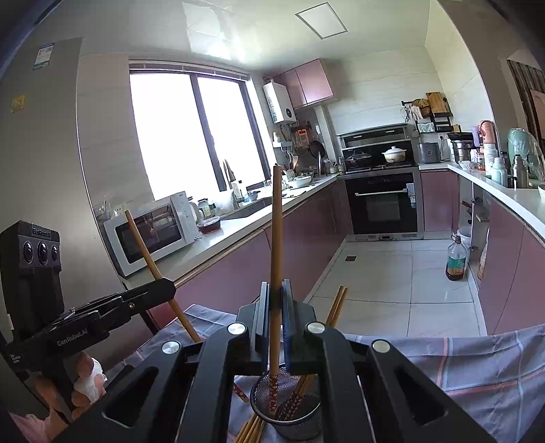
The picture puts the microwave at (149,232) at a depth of 80.0 centimeters.
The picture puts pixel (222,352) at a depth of 6.2 centimeters.
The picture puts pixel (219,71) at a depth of 173.2 centimeters.
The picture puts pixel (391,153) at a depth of 193.3 centimeters.
